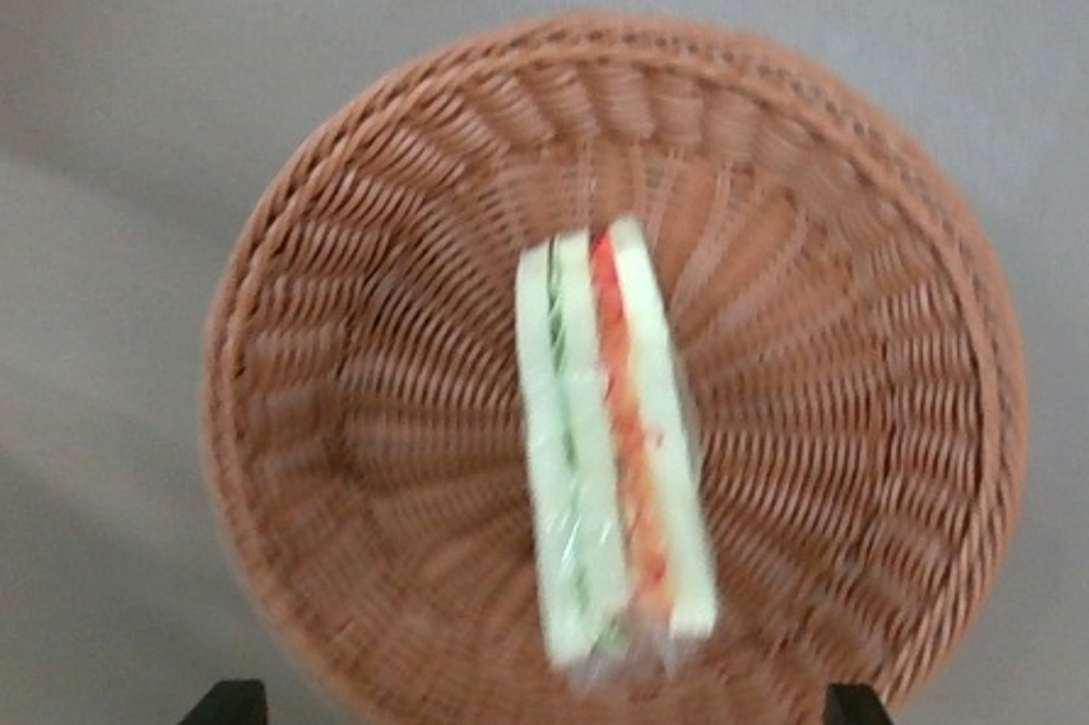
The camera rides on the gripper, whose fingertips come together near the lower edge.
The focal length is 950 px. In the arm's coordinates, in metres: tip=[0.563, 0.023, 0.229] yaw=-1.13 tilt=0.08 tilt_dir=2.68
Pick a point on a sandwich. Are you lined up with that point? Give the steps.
Sandwich: pixel (614, 445)
Spot straight below the gripper: (609, 472)
Offset right in the picture ≈ 0.001 m
Offset up in the picture ≈ 0.007 m
Picture right, in the arm's axes = (cos(yaw), sin(yaw)) = (cos(-1.13), sin(-1.13)) = (0.427, -0.904)
Picture up, in the arm's axes = (-sin(yaw), cos(yaw)) = (0.904, 0.427)
Move = offset right × picture right + offset up × picture up = 0.001 × (0.427, -0.904) + 0.007 × (0.904, 0.427) = (0.007, 0.002) m
Goal = tip + move = (0.563, 0.023) + (0.007, 0.002) = (0.570, 0.025) m
Length of the move = √(0.007² + 0.002²) = 0.007 m
Lined up (within 0.02 m)? 0.007 < 0.02, so yes
